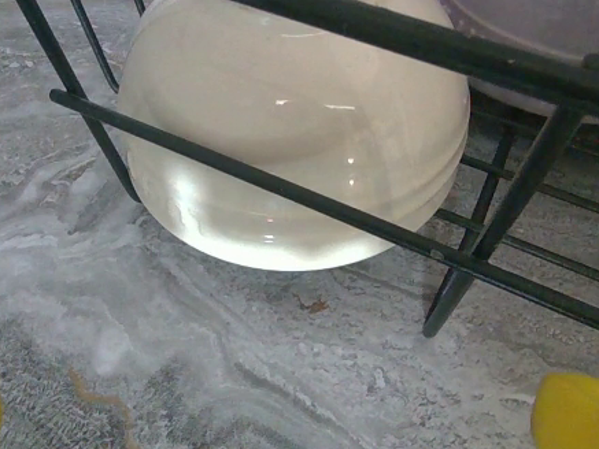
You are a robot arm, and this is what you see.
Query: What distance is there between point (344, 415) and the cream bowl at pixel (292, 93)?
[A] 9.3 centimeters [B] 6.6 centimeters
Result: A
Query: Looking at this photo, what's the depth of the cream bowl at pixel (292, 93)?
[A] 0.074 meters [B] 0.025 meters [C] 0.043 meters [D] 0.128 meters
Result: D
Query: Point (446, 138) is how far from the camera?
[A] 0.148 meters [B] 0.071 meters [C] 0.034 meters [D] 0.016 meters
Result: A
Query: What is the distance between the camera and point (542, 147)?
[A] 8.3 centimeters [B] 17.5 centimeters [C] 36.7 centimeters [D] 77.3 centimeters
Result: A
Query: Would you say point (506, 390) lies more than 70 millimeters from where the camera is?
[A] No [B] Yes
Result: B
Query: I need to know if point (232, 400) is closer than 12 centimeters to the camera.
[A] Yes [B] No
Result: B
